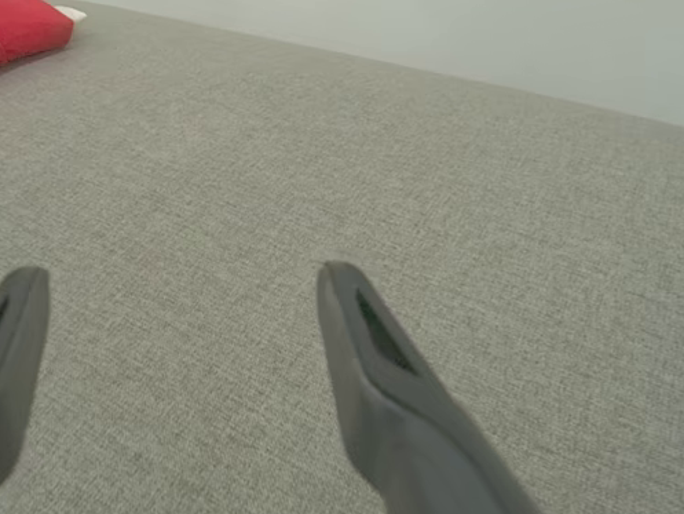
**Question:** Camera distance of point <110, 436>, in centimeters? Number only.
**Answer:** 18.9

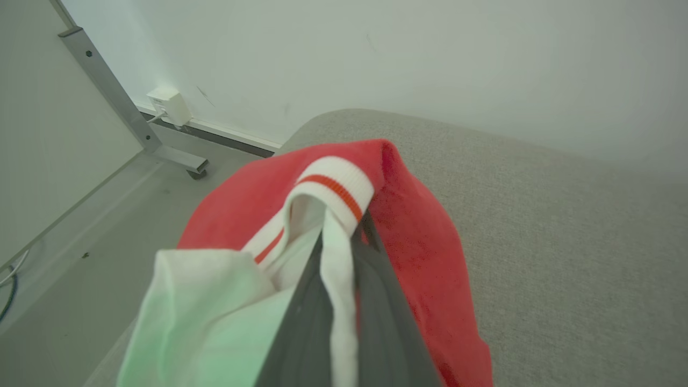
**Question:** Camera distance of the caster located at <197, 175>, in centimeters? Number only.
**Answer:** 82.7

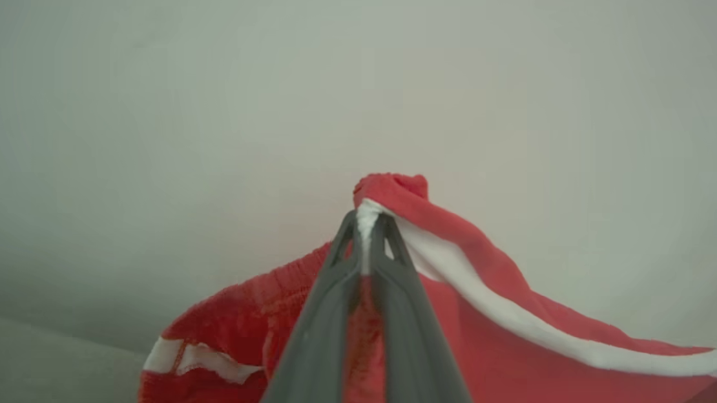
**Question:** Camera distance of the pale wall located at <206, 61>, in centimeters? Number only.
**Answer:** 22.8

